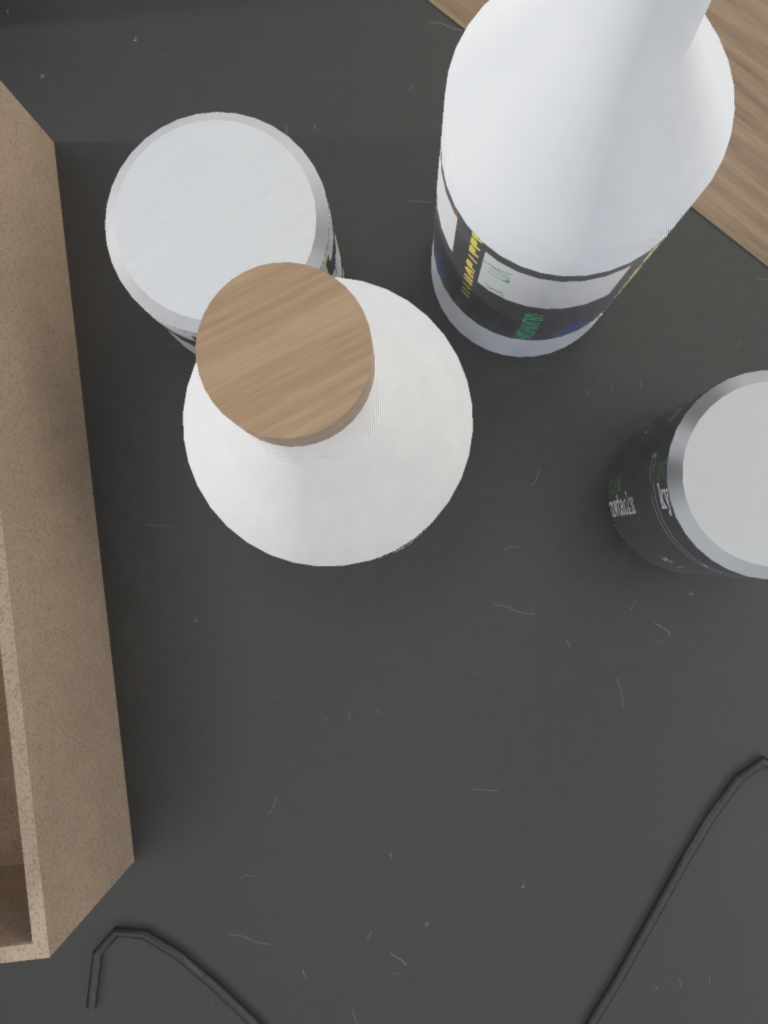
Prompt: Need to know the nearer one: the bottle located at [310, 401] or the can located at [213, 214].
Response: the bottle

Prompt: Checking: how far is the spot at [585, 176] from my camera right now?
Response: 30.0 cm

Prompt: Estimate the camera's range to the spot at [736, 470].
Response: 38.5 cm

